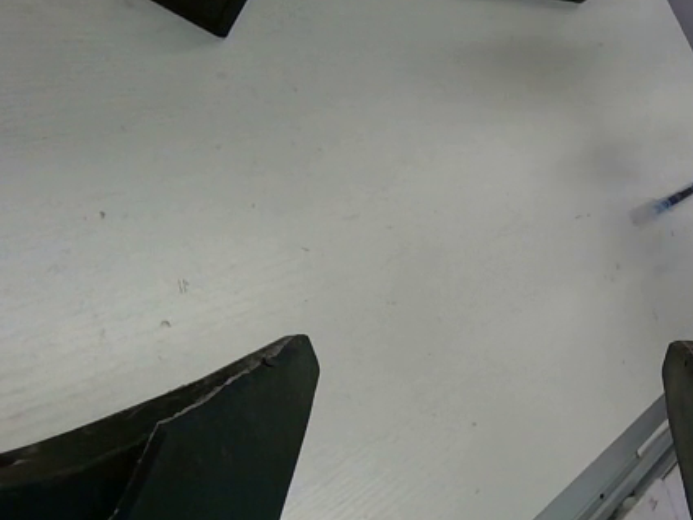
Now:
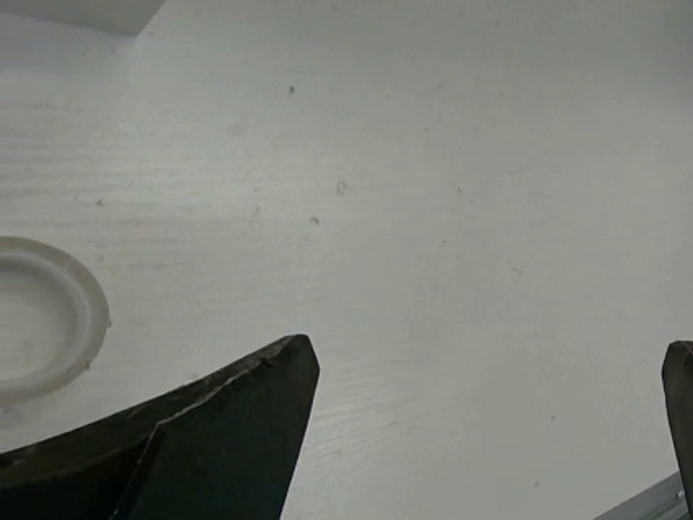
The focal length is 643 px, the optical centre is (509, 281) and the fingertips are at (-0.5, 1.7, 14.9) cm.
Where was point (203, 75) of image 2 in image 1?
[5, 230]
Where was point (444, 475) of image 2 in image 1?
[382, 512]
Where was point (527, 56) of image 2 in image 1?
[335, 107]
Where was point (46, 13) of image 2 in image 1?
out of view
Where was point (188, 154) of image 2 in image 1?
[13, 305]
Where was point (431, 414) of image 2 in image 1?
[346, 461]
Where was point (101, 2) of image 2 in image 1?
out of view
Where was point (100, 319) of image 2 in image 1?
out of view
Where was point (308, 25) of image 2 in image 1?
[101, 150]
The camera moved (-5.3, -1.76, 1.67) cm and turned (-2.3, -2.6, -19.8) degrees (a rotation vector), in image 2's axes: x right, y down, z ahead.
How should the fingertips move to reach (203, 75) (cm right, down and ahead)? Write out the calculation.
In image 1: (5, 230)
Lens distortion: small
Without the rotation = (5, 230) rotated by (2.3, 2.6, 19.8) degrees = (95, 47)
Disparity in x = 95 - 203 = -108 px
Pixels from centre = 95 - 509 = -414 px
Depth = (focal length * move right - pixels from centre * move ahead) / disparity = (643 * (-5.3) - (-414) * 1.67) / (-108) = (-3407.9 - (-691.38)) / (-108) = -2716.52 / (-108) = 25.2 cm
Right of the camera ~ -12.2 cm
Down from the camera ~ -8.2 cm
From the fingertips = (right, down, depth) - fingertips = (-12.2, -8.2, 25.2) - (-0.5, 1.7, 14.9) = (-11.7, -9.9, 10.3) cm
If I closed now, would that point be between the fingertips? no
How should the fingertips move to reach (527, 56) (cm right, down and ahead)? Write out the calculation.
In image 1: (335, 107)
Lens distortion: small
Without the rotation = (335, 107) rotated by (2.3, 2.6, 19.8) degrees = (437, 37)
Disparity in x = 437 - 527 = -90 px
Pixels from centre = 437 - 509 = -72 px
Depth = (focal length * move right - pixels from centre * move ahead) / disparity = (643 * (-5.3) - (-72) * 1.67) / (-90) = (-3407.9 - (-120.24)) / (-90) = -3287.66 / (-90) = 36.5 cm
Right of the camera = (x - centre x) * depth / focal length = (527 - 509) * 36.5 / 643 = 1.0 cm
Down from the camera = (y - centre y) * depth / focal length = (56 - 281) * 36.5 / 643 = -12.8 cm
From the fingertips = (right, down, depth) - fingertips = (1.0, -12.8, 36.5) - (-0.5, 1.7, 14.9) = (1.5, -14.5, 21.6) cm
If I closed now, would that point be between the fingertips? no
